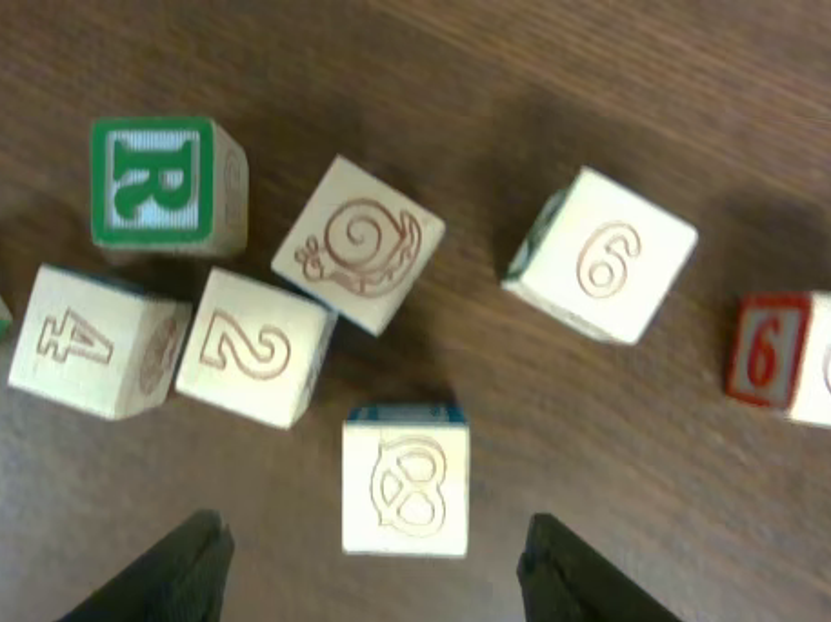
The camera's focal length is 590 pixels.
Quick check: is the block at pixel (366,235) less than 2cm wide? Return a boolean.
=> false
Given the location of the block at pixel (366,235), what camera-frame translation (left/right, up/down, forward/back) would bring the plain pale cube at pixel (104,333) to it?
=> right: 6.2cm, up: 2.3cm, back: 0.4cm
